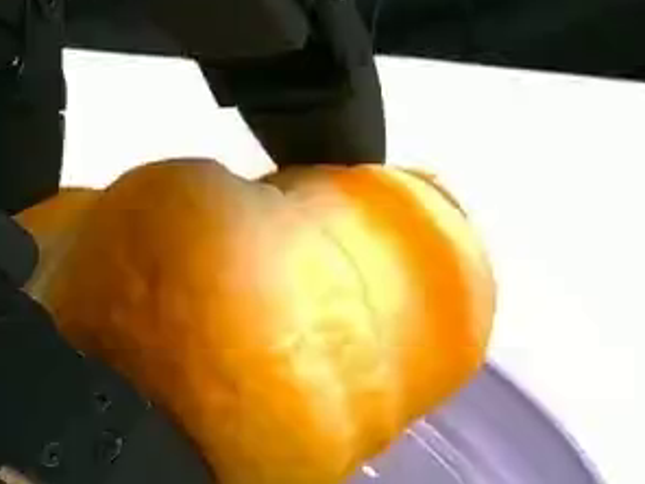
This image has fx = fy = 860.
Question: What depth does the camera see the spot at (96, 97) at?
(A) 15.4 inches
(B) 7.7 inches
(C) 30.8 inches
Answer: A

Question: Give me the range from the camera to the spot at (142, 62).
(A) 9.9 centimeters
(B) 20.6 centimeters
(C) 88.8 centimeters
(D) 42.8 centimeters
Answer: D

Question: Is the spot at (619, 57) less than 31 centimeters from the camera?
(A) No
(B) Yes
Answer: A

